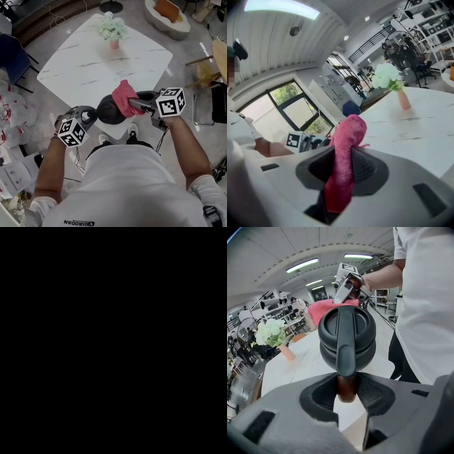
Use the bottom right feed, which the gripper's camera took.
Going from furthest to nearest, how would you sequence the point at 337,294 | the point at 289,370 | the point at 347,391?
the point at 289,370
the point at 337,294
the point at 347,391

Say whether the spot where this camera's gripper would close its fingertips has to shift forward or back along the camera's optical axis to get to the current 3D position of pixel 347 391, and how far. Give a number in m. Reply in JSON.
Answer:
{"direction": "back", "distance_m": 0.029}

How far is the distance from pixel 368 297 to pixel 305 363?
0.439 metres

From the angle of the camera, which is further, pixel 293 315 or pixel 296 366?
pixel 293 315

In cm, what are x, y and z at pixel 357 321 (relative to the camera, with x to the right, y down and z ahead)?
(2.7, -3.1, 10.3)

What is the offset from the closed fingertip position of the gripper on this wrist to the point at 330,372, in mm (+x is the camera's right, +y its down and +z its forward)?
(-61, 85, 164)

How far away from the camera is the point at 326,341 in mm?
99

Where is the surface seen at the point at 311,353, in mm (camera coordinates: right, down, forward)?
(-185, 83, 406)

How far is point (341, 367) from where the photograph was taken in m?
0.082

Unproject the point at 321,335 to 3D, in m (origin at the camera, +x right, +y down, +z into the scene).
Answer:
(-0.029, -0.009, 0.102)

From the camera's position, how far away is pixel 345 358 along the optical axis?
0.084 meters

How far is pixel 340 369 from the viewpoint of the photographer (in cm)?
8.2

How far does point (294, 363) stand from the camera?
372 mm

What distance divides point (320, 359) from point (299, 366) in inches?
5.64

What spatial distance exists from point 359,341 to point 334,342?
1.40 inches

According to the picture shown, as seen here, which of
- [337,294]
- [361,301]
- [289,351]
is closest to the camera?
[337,294]

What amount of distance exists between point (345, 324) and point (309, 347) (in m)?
0.442

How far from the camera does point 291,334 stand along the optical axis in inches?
83.33

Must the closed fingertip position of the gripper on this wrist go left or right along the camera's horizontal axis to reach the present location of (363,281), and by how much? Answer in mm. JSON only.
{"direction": "right", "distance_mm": 60}

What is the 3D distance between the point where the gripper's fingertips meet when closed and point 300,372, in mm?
324

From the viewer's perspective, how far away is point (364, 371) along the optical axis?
0.770ft

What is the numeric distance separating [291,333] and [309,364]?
2.400 m

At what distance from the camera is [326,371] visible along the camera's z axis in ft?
0.919

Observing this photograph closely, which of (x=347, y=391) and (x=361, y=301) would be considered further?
(x=361, y=301)

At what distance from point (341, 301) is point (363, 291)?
10.0 cm

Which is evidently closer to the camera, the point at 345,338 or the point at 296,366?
the point at 345,338

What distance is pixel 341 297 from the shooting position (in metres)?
0.162
